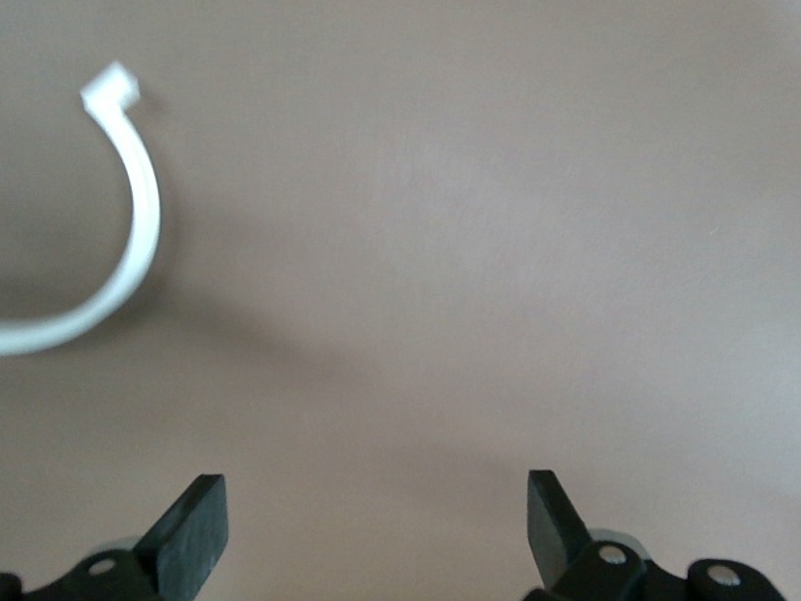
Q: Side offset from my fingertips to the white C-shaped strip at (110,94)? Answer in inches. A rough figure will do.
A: Roughly 6 in left.
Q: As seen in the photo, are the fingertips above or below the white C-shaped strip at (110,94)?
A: In the photo, the fingertips are below the white C-shaped strip at (110,94).
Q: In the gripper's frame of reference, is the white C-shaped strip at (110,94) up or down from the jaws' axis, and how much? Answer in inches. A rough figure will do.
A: It's 6 in up.
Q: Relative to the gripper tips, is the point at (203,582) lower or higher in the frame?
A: The point at (203,582) is lower in the frame.
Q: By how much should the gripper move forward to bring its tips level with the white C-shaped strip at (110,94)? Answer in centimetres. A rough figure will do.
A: Approx. 12 cm.
